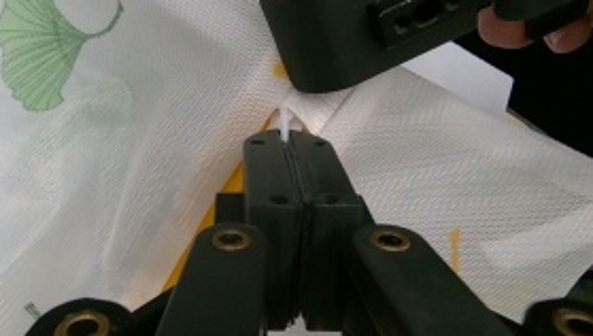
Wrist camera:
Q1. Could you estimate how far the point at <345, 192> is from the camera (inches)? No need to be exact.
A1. around 3 inches

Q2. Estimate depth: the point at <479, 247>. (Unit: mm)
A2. around 135 millimeters

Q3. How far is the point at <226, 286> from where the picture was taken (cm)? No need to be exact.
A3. around 6 centimeters

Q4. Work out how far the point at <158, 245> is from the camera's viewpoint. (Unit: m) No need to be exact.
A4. around 0.14 meters

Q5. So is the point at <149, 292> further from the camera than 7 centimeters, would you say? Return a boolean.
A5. true

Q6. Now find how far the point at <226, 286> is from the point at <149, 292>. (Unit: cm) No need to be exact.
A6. around 9 centimeters

